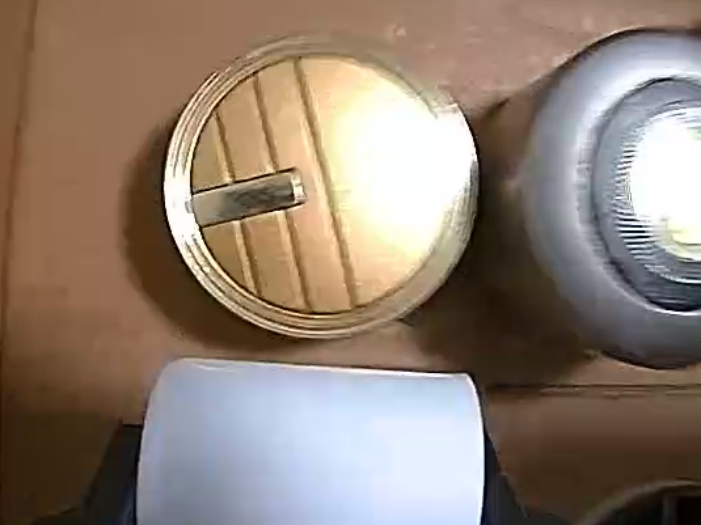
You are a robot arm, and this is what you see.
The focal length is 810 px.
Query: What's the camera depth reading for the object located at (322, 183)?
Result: roughly 16.3 centimeters
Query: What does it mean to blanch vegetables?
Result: Boil them briefly, then cool them in ice water.
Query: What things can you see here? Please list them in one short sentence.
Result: I can see a round tan object with grooves and a metallic strip, a grey rounded object with a ribbed shiny centre, a smooth white object with dark parts beside it, and part of a dark round shape in a corner, all over a brown wooden-looking surface.
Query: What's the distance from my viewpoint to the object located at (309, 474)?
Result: roughly 9.4 centimeters
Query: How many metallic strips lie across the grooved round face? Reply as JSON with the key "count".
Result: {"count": 1}
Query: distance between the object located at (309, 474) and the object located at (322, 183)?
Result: roughly 7.9 centimeters
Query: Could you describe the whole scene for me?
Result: This is a close view of a brown, wood-like surface with a round, grooved tan object on it and a grey rounded object with a bright ribbed centre to its right. A smooth white shape fills much of the bottom, with dark parts on either side of it. Strong light leaves a glare on the round object and dark shadows around it.
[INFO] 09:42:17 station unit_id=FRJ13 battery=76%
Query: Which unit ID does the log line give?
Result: FRJ13
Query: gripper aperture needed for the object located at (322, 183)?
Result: roughly 6.5 centimeters
